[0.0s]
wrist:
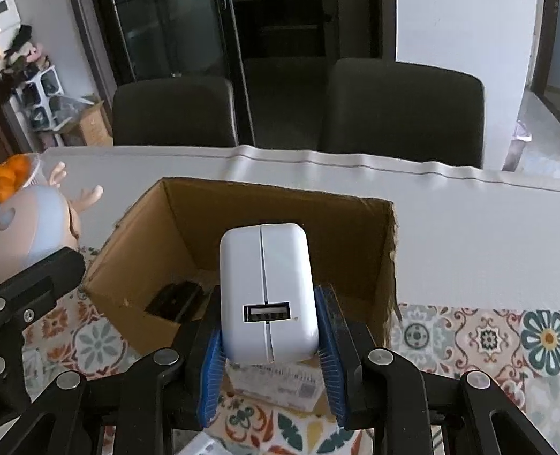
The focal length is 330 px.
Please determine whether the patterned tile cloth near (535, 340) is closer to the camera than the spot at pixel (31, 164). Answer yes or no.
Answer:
Yes
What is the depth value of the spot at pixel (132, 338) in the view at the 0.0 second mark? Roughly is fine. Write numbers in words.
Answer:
Twenty-six centimetres
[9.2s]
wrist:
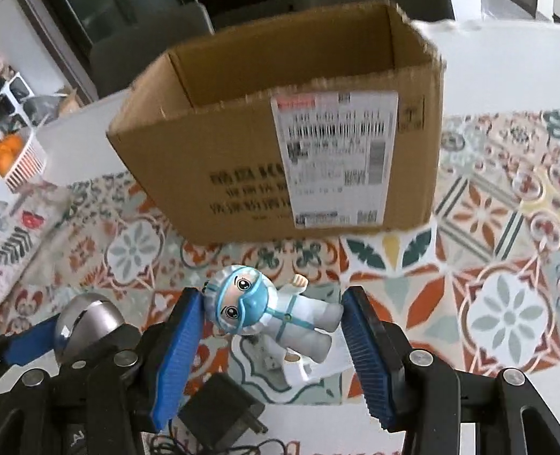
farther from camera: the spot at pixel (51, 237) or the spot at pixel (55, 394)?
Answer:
The spot at pixel (51, 237)
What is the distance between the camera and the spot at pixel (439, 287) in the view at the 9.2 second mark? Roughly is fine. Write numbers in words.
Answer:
Twenty-four centimetres
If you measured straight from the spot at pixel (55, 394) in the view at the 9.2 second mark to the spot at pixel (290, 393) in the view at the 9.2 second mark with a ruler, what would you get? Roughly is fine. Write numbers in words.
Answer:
Twenty centimetres
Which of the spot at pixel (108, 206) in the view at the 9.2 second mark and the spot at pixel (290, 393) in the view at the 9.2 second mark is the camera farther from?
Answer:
The spot at pixel (108, 206) in the view at the 9.2 second mark
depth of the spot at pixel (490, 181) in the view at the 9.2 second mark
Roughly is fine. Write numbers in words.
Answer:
Twenty-eight centimetres
